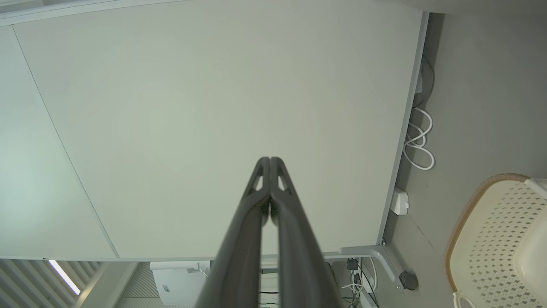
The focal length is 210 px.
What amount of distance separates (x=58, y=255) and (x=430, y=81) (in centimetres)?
166.8

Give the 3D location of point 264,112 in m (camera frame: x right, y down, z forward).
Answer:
(-0.022, -0.123, 0.643)

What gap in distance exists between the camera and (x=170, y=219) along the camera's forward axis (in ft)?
2.689

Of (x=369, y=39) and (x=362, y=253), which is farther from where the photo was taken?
(x=362, y=253)

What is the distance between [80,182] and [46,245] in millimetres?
478

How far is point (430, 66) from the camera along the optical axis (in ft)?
2.035

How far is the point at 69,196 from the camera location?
0.774 metres

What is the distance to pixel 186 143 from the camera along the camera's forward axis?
68.2 centimetres

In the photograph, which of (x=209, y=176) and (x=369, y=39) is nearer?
(x=369, y=39)

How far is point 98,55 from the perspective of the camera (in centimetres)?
56.3

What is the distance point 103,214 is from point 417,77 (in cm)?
120.8

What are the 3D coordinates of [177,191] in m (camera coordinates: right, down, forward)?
(-0.347, 0.144, 0.764)

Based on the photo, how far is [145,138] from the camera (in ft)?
2.204

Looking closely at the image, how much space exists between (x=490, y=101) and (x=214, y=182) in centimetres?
79.8

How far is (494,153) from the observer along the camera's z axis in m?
0.448

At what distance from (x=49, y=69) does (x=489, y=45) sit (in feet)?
3.752

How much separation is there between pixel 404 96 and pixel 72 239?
1411 mm

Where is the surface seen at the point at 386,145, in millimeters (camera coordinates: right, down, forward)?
(384, -22, 697)

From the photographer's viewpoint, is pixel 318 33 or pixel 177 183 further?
pixel 177 183

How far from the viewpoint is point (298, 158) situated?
0.714 metres

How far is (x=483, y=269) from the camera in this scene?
400 mm
